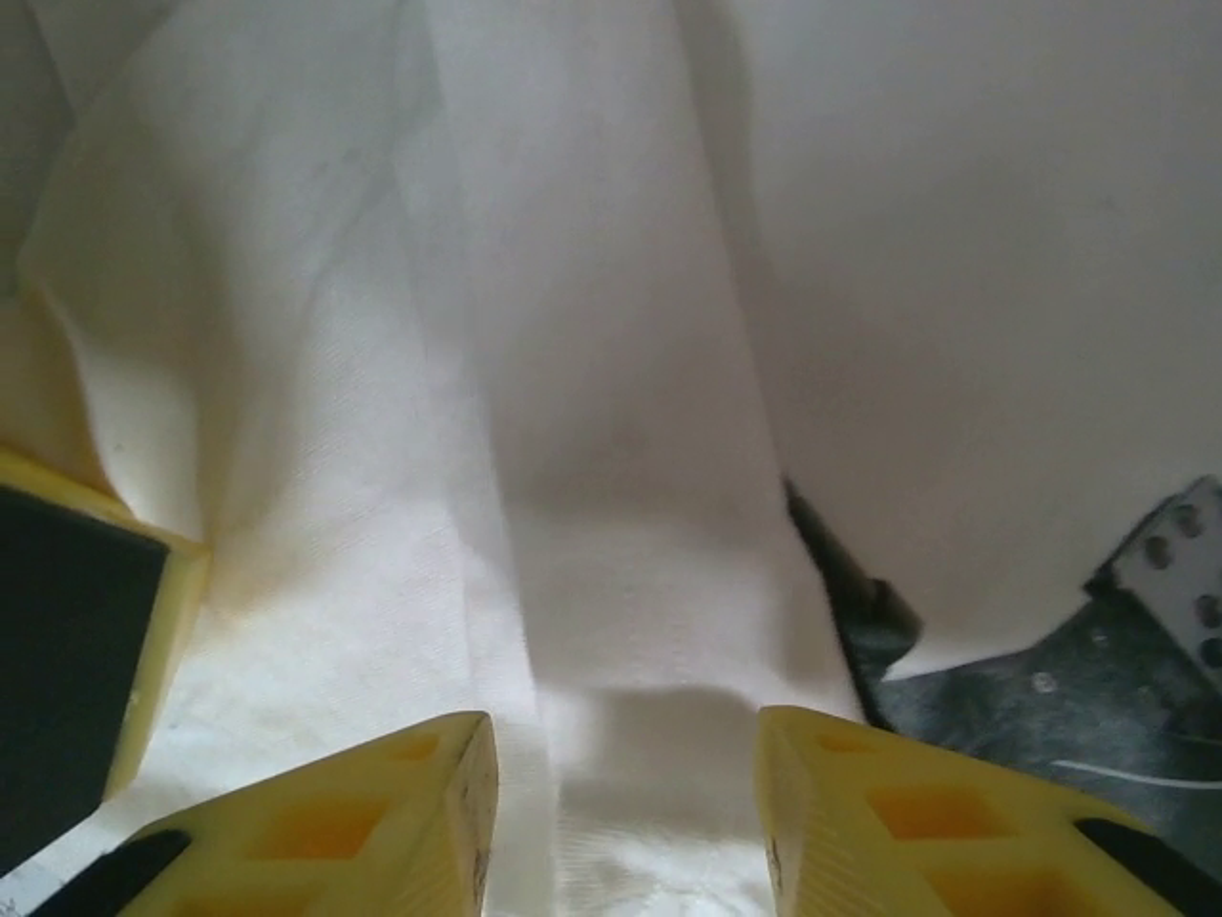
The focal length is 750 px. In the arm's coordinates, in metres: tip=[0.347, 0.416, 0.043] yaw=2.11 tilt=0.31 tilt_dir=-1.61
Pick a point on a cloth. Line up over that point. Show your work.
Cloth: at (461, 310)
Where the gripper would land: (657, 662)
Gap right in the image ≈ -0.030 m
Gap up in the image ≈ 0.052 m
Image right, in the arm's axes = (cos(yaw), sin(yaw)) = (cos(2.11), sin(2.11)) = (-0.513, 0.858)
Image up, in the arm's axes = (-sin(yaw), cos(yaw)) = (-0.858, -0.513)
Move = gap right · image right + gap up · image up = -0.030 · (-0.513, 0.858) + 0.052 · (-0.858, -0.513) = (-0.029, -0.052) m
New position = tip + move = (0.347, 0.416) + (-0.029, -0.052) = (0.318, 0.364) m
Distance to move = √((-0.029)² + (-0.052)²) = 0.060 m
Lined up already (within 0.02 m)? 0.060 ≥ 0.02, so no
